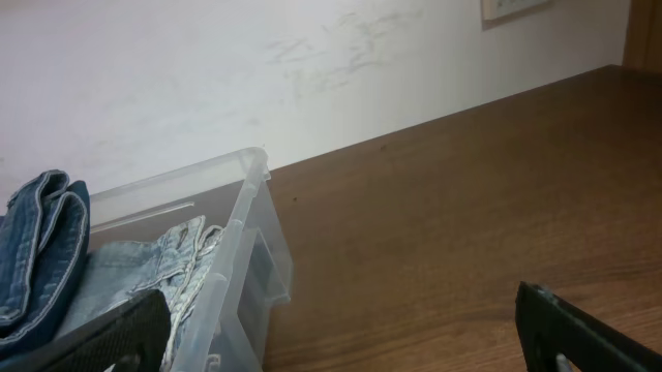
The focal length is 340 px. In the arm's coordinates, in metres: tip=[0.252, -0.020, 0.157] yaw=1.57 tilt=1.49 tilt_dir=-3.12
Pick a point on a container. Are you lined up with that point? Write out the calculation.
Container: pixel (217, 189)
Going straight down, the gripper lands: below the image
Gap right in the image: about -0.140 m
Gap up in the image: about 0.237 m
Image right, in the arm's axes = (cos(yaw), sin(yaw)) = (cos(1.57), sin(1.57)) = (0.001, 1.000)
Image up, in the arm's axes = (-sin(yaw), cos(yaw)) = (-1.000, 0.001)
Move = gap right * image right + gap up * image up = -0.140 * (0.001, 1.000) + 0.237 * (-1.000, 0.001) = (-0.237, -0.140) m
Target = tip + move = (0.252, -0.020) + (-0.237, -0.140) = (0.015, -0.160) m
Distance to move = sqrt((-0.237)^2 + (-0.140)^2) = 0.275 m
Lined up (within 0.02 m)? 0.275 >= 0.02, so no
